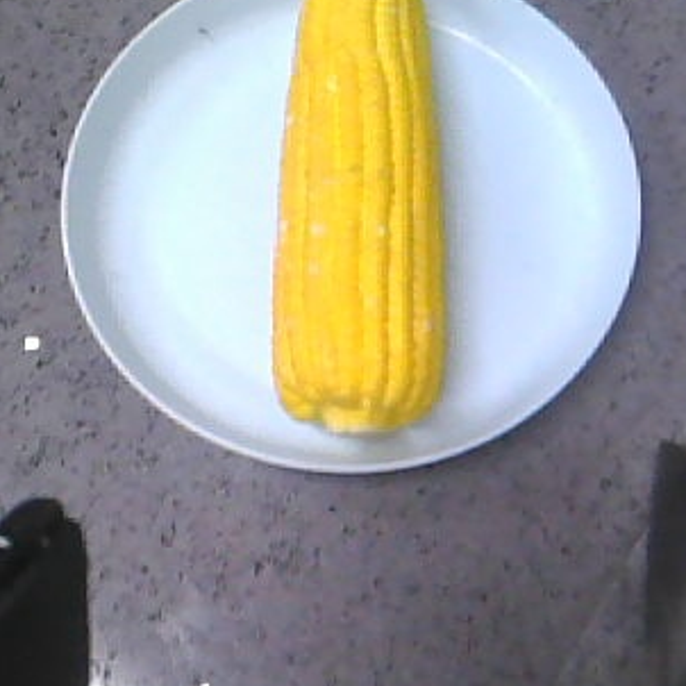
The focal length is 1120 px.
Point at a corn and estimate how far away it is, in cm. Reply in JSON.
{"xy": [362, 237], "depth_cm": 32.1}
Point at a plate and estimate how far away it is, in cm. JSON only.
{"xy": [169, 189], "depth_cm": 37.5}
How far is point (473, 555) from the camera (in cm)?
33.5
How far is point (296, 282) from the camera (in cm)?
32.2
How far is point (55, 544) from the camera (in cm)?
10.4
